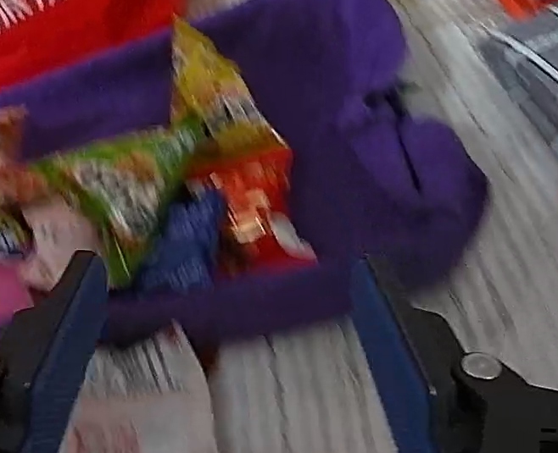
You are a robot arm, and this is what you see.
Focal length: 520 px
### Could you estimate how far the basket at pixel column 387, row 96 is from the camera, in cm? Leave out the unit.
23.3

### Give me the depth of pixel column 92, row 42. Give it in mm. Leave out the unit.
367

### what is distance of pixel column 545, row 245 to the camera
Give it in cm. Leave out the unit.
20.2

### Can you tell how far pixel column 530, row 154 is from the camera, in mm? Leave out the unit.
229

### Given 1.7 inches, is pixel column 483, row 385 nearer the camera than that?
No.

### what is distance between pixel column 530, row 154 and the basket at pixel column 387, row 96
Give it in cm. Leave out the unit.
7.6

